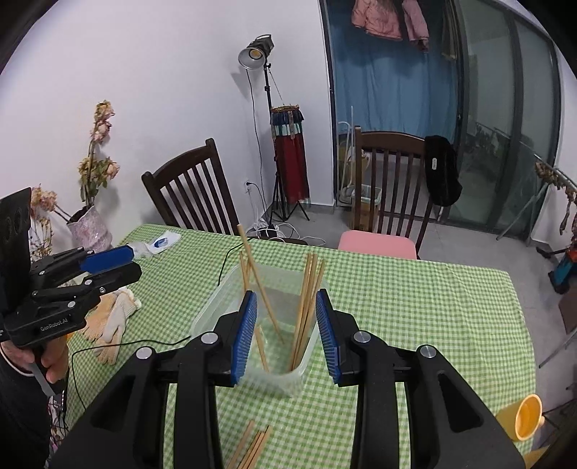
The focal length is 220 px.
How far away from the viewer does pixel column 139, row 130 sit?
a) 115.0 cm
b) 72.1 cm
b
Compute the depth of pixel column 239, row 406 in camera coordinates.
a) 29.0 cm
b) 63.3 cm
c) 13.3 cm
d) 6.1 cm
a
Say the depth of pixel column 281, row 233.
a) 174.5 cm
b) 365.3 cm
a
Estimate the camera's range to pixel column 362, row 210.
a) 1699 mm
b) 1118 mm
a
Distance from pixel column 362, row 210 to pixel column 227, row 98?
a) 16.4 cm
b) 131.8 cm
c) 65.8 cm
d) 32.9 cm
b
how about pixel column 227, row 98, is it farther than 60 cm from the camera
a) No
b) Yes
b
